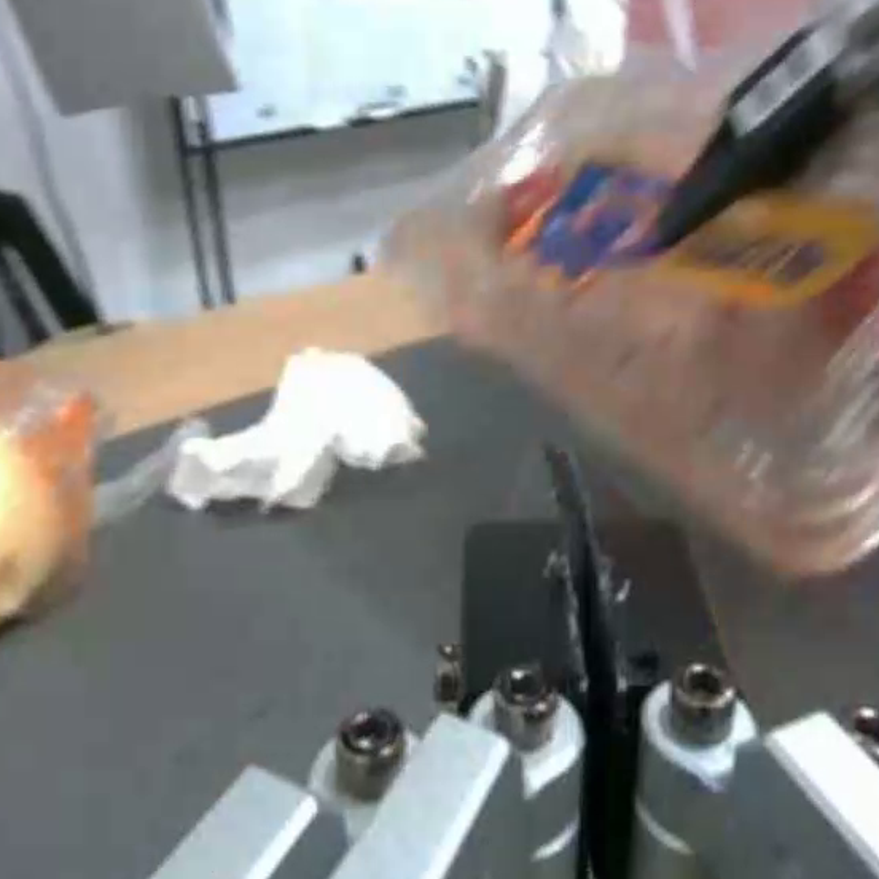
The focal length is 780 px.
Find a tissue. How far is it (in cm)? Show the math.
Position in the image: (295, 432)
Edges: (166, 492), (400, 387)
Size in the image = √((400 − 166)² + (492 − 387)²) = 256 px
Real size ≈ 10.8 cm
Depth = focal length × real size ÷ size in the image = 780 × 10.8 ÷ 256 = 32.9 cm
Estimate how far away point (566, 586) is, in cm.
11.3
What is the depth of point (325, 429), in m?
0.337
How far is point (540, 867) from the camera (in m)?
0.091
